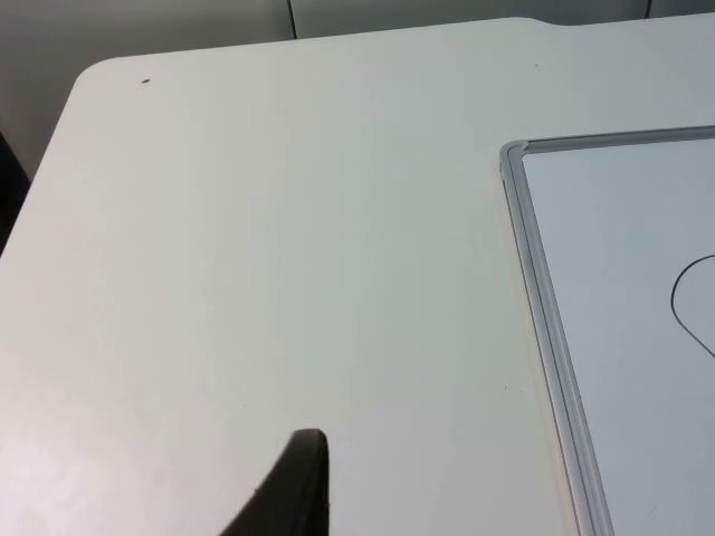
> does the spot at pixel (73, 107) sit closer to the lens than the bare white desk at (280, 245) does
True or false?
false
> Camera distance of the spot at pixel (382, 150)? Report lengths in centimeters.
61.4
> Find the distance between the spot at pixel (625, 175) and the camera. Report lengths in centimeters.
55.2
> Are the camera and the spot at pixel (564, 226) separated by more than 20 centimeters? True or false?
true
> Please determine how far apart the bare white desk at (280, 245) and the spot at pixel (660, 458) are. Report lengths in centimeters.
30.9
